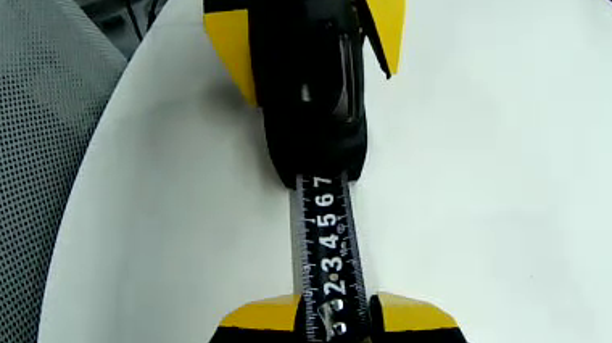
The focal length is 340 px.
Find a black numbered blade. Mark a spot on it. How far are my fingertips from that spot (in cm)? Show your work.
Where the fingertips would meet: pixel (338, 292), depth ≈ 12.5 cm
Black numbered blade: pixel (332, 268), depth ≈ 12.5 cm
Ahead = object depth - fingertip depth = 12.5 - 12.5 = 0.0 cm
Right of the fingertips ≈ -0.3 cm
Down from the fingertips ≈ -1.1 cm
Distance = √(ahead² + right² + down²) = √(0.0² + (-0.3)² + (-1.1)²) = 1.1 cm
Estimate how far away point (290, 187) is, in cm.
16.2
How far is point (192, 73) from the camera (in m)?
0.23
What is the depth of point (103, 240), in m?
0.14
